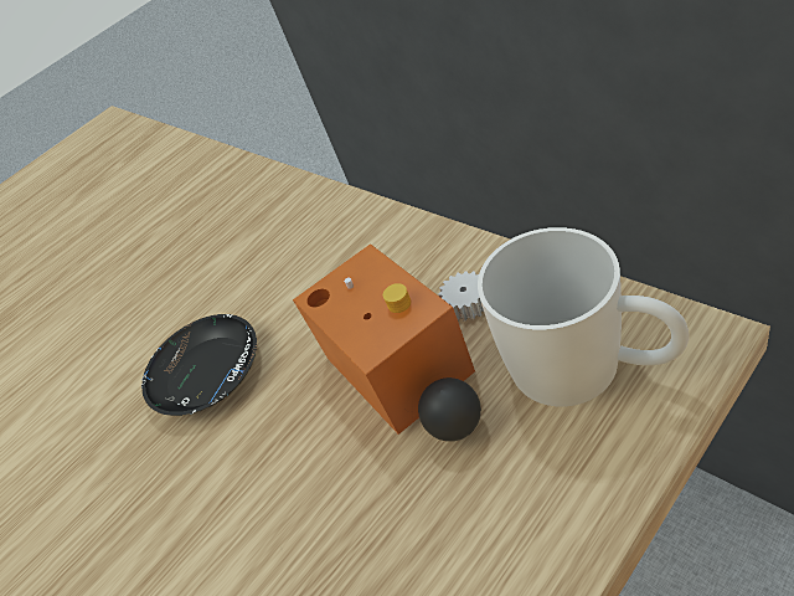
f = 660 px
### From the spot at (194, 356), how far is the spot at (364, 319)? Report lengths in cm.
20.7 cm

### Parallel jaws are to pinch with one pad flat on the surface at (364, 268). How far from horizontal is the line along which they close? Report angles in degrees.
90°

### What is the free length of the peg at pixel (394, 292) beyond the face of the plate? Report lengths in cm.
1.2 cm

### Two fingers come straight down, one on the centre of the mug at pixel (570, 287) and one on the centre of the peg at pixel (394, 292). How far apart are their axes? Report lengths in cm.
10.2 cm

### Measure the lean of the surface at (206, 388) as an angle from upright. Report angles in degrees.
90°

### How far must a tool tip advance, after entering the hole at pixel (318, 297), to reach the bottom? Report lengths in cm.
1.1 cm

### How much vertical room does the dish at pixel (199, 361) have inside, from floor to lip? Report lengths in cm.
1.3 cm

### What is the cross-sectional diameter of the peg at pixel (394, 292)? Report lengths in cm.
1.7 cm

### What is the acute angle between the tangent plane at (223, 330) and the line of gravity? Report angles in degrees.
52°

